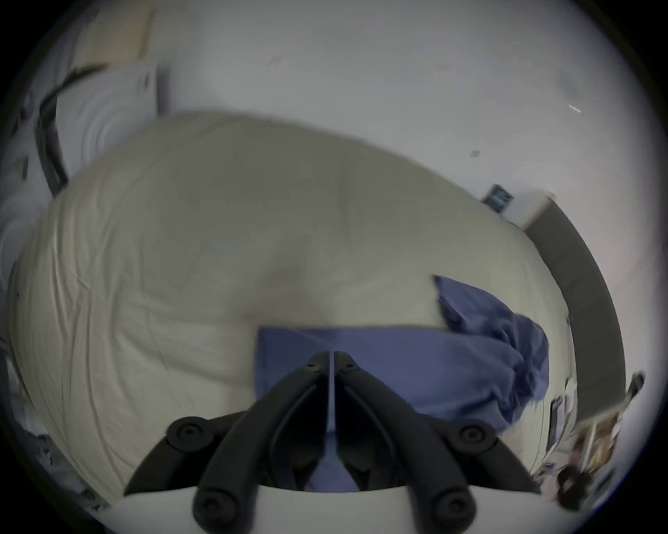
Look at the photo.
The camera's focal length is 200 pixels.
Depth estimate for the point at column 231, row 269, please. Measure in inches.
8.3
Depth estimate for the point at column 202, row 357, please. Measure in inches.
5.9
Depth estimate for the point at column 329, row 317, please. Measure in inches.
8.5
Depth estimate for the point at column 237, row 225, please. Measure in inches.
9.7
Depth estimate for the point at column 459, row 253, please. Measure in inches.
15.3
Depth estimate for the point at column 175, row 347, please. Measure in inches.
5.6
